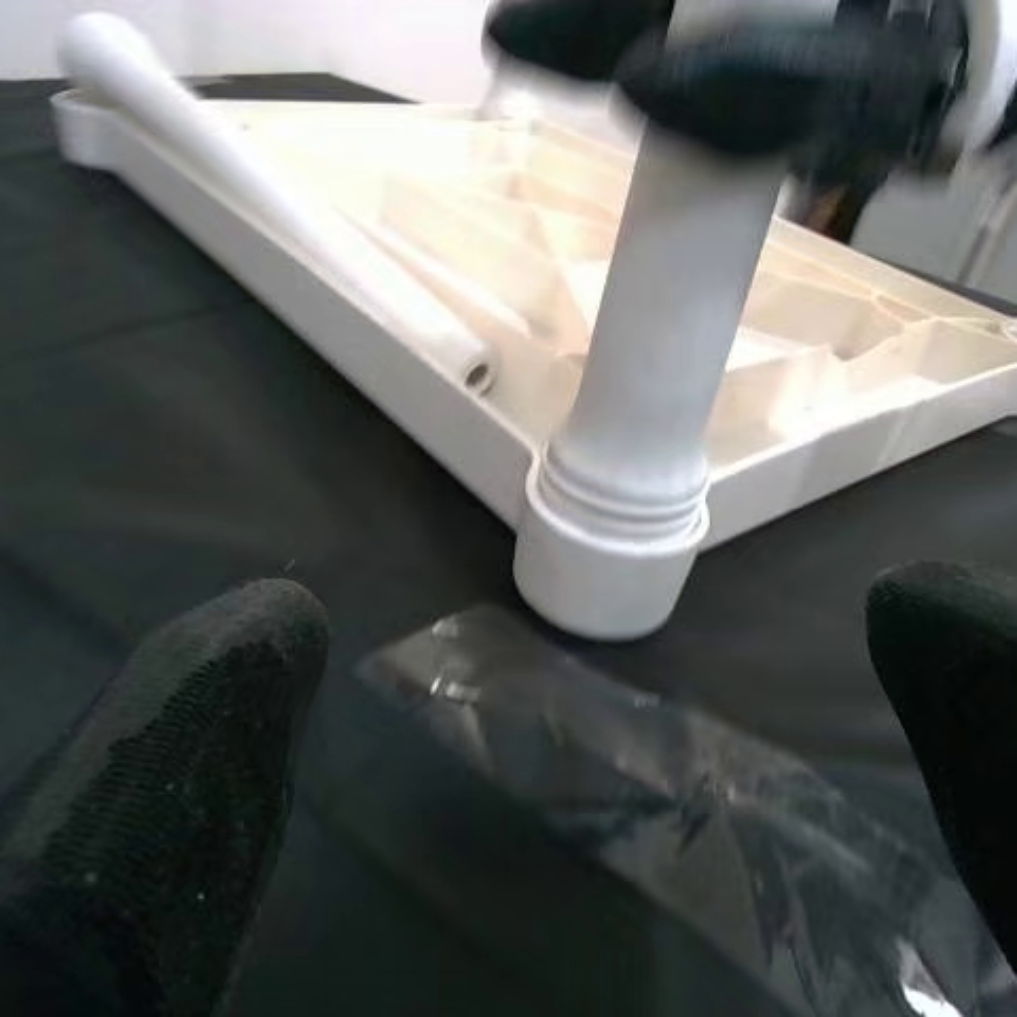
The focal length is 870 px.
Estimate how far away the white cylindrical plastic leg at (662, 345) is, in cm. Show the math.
Physical size ≈ 14.0 cm
Edge pixels: (581, 632), (715, 161)
Size in pixels = √((715 − 581)² + (632 − 161)²) = 490 px
Depth = focal length × physical size ÷ size in pixels = 870 × 14.0 ÷ 490 = 24.9 cm
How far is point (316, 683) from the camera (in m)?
0.099
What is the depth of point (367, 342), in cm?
34.4
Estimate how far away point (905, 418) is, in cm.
38.6
